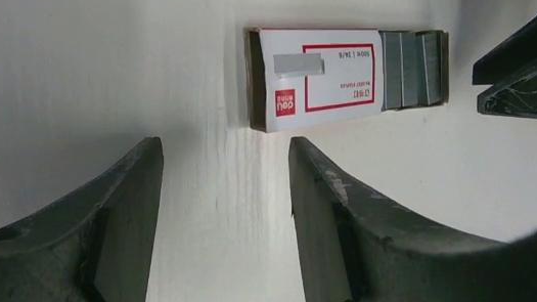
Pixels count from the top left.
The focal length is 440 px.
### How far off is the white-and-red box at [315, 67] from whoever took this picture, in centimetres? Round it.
The depth is 18 cm.

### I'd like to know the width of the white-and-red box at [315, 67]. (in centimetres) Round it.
Looks like 4 cm.

